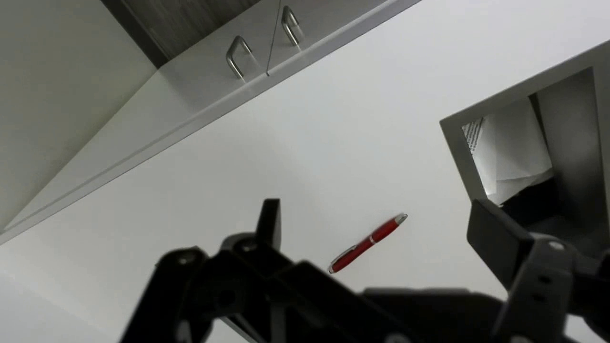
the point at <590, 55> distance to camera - 330 mm
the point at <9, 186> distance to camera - 532 mm
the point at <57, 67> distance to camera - 709 mm
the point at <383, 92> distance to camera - 344 mm
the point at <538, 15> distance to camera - 308 mm
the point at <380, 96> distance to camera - 347 mm
